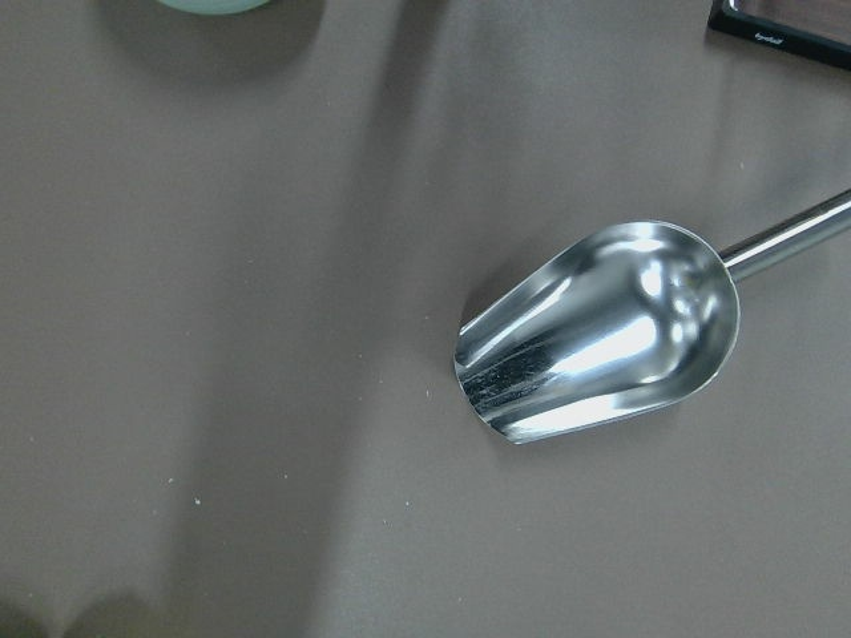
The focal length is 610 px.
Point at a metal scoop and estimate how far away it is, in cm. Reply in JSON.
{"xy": [621, 326], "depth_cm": 33.1}
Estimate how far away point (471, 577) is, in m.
0.350
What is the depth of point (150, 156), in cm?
35.5
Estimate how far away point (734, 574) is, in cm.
35.1
